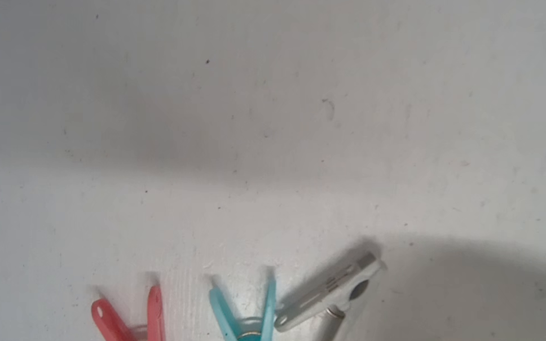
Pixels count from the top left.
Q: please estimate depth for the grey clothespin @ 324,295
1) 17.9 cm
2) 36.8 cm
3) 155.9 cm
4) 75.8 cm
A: 1
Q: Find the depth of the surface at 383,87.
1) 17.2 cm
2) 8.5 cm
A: 1
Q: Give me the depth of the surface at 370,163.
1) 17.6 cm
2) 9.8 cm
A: 1
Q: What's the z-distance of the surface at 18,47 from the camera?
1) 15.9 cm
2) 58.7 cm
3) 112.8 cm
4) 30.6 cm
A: 1
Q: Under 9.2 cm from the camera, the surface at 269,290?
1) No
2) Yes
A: 1
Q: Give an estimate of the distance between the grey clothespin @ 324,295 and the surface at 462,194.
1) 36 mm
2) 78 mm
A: 2
